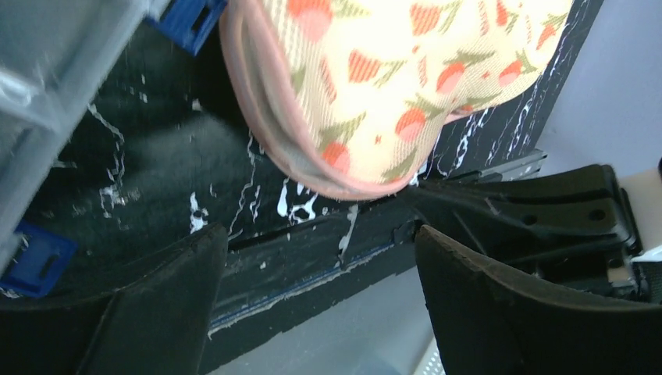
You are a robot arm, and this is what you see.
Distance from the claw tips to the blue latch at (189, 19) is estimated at 0.100 m.
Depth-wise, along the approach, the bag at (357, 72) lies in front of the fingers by 0.066 m.
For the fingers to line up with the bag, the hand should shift 0.018 m right.
